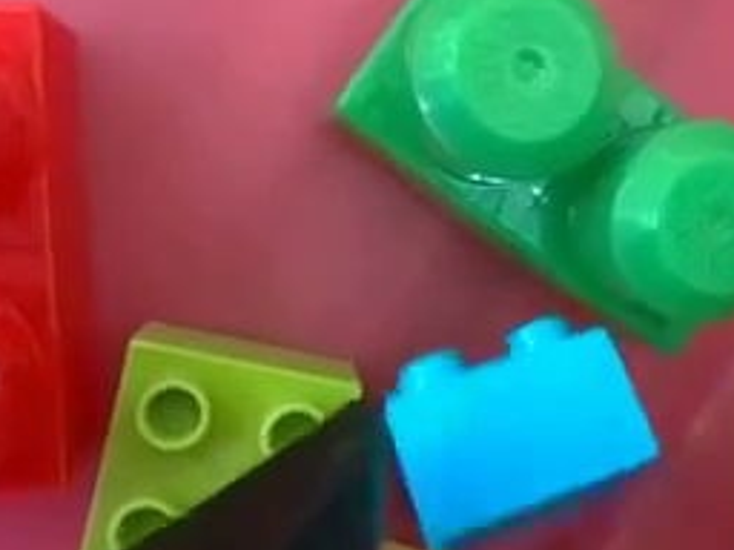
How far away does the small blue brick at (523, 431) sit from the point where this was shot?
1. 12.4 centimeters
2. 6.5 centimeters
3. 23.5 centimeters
1
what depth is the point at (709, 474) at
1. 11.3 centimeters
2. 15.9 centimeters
2
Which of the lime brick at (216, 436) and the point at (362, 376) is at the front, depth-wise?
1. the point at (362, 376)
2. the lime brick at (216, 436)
2
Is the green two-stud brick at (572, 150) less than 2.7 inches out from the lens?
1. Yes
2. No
2
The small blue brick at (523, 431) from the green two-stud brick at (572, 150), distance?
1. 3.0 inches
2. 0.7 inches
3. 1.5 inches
3
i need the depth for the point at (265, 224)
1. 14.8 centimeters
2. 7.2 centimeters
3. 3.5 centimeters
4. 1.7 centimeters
1
